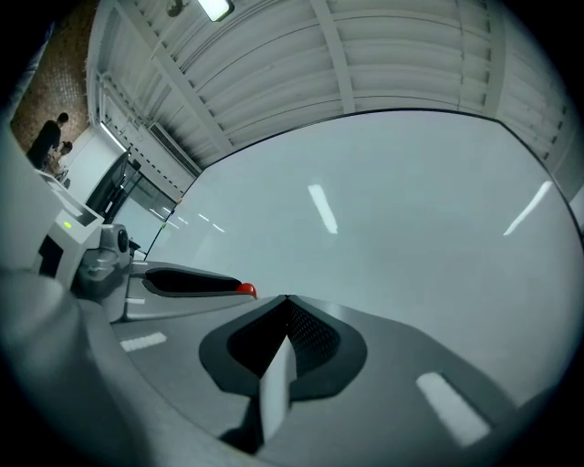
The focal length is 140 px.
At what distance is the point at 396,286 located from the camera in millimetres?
94

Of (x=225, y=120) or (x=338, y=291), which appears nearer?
(x=338, y=291)

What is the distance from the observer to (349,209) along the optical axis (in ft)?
0.497

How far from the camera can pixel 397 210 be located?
125mm

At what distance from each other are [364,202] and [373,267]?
0.077 meters

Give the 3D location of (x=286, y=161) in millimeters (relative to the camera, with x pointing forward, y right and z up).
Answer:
(268, -7, 139)

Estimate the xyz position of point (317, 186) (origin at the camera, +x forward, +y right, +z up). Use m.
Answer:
(0.193, 0.040, 0.062)

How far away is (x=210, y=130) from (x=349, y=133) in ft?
6.549

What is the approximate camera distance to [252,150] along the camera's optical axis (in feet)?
1.338

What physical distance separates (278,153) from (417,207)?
295mm

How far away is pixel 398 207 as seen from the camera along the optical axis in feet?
0.414

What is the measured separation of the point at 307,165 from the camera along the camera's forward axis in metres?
0.232

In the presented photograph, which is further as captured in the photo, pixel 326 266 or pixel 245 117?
pixel 245 117

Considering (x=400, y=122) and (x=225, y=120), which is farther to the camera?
(x=225, y=120)

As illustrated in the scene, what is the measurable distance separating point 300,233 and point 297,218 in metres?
0.023

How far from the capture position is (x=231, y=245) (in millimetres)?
205

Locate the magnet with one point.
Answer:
(247,291)

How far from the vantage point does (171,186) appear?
3.349m
